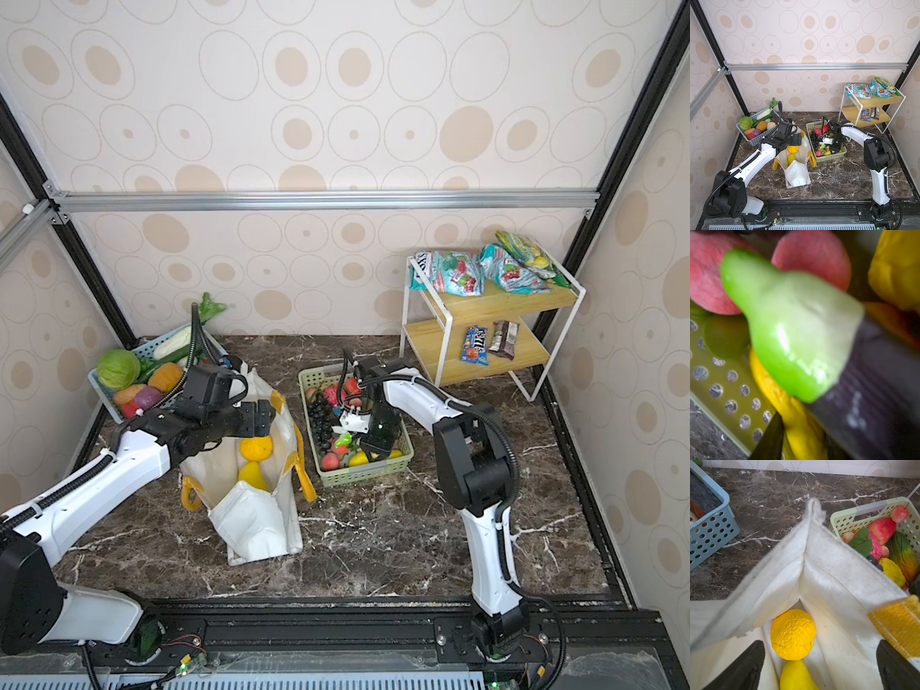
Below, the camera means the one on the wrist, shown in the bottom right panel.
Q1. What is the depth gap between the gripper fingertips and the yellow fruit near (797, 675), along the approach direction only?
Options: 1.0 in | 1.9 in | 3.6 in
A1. 1.9 in

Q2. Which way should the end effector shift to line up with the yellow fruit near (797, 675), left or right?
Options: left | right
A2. left

